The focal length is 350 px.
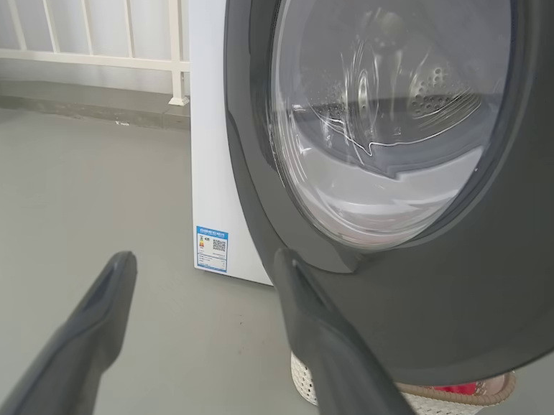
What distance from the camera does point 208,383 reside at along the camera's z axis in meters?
0.54

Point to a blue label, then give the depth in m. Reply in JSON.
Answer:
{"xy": [212, 248], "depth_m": 0.722}

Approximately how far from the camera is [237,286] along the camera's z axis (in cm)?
73.9

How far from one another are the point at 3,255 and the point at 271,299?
0.61 metres

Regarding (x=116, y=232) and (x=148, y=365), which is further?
(x=116, y=232)

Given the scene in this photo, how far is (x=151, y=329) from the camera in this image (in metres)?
0.60

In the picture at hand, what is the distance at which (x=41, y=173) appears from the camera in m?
0.96

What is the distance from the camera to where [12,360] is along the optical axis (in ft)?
1.60

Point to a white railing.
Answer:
(85, 19)

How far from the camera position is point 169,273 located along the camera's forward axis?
72.9 centimetres

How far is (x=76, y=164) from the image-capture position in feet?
3.40

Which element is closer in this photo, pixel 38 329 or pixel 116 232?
pixel 38 329

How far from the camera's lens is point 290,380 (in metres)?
0.58

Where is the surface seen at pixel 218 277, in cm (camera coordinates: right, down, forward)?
(-12.8, 15.5, 74.9)

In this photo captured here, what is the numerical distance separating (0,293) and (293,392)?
0.59 metres

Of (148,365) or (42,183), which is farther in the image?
(42,183)

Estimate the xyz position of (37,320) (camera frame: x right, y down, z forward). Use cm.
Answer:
(-44.2, 21.2, 55.9)

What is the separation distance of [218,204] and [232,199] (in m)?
0.03

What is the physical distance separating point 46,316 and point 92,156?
68.4 cm
